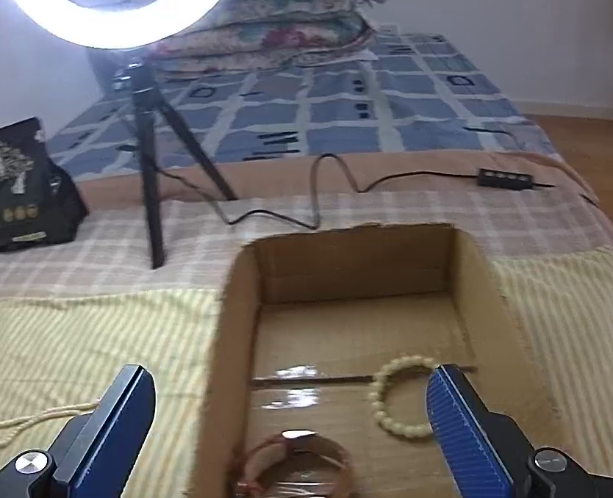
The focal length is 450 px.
How far from the camera would you say the surface at 303,206 is? Give it in millimetres.
Answer: 488 millimetres.
Estimate how far from the lens the surface at 611,34 is. Give it in millimetres.
Answer: 1296 millimetres.
What's the distance to the surface at 434,54 from the camera position? Give it in millimetres.
Answer: 1136 millimetres.
Quick one: depth of the surface at 216,491? Give it in millimetres.
Answer: 202 millimetres.
What's the range from the camera to the surface at 175,45? Give it in millimetres.
Answer: 1049 millimetres.
